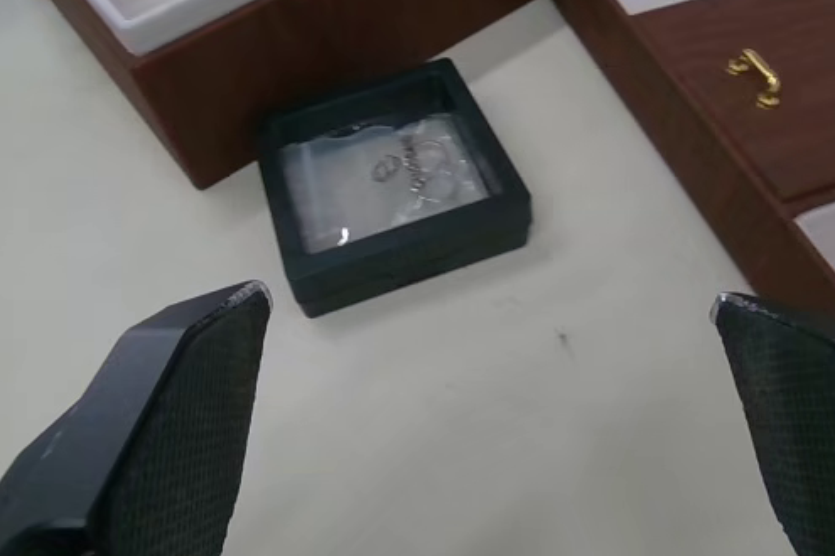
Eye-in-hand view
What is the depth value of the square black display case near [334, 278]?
17.1 cm, roughly.
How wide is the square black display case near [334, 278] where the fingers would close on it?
Around 6.8 cm across.
